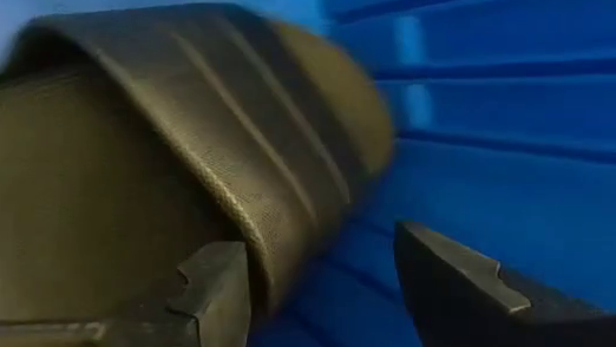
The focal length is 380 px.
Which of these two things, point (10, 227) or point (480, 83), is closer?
point (10, 227)

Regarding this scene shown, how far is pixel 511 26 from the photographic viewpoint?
136 millimetres

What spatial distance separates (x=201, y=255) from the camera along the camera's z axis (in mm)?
81

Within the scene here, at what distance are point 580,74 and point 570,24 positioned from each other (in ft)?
0.053

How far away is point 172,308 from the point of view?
61mm

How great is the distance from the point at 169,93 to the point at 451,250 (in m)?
0.083

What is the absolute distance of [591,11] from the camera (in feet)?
0.382

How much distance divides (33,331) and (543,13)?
0.153 meters

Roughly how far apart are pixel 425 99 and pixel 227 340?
0.139 metres

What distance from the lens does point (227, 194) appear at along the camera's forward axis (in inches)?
4.35

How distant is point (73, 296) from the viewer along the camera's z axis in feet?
0.400

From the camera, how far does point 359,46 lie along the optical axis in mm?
197

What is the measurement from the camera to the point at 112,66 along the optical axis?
0.327ft

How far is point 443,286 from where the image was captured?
0.079 m

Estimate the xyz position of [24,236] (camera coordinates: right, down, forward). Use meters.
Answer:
(-0.086, 0.019, 0.113)

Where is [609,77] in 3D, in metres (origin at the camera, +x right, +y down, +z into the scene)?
(0.092, -0.029, 0.118)

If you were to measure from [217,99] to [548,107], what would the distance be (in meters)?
0.112

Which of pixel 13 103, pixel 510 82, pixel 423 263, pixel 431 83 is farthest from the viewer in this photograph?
pixel 431 83

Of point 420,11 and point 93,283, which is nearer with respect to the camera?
point 93,283

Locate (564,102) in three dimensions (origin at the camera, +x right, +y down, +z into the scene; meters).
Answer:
(0.086, -0.024, 0.130)

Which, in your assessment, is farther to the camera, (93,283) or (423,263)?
(93,283)

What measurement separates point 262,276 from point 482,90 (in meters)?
0.110

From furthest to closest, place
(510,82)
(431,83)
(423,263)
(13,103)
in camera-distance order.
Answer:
(431,83), (510,82), (13,103), (423,263)
